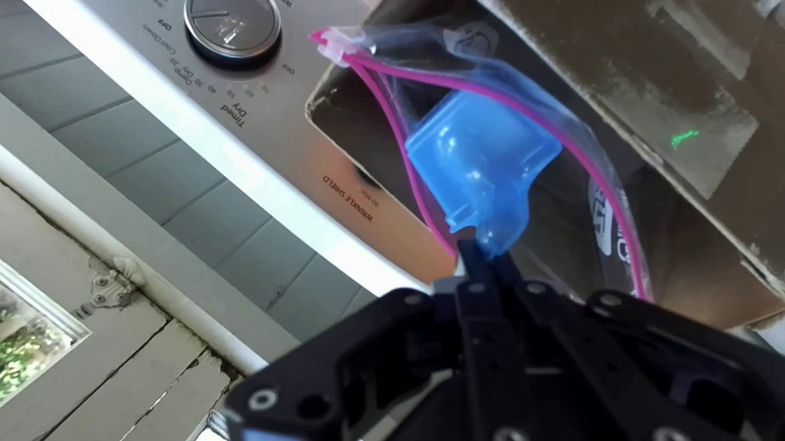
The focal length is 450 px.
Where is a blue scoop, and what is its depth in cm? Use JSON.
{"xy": [481, 146], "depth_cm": 15.6}
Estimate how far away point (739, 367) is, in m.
0.095
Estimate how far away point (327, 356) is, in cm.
9.8
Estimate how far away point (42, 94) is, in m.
0.561
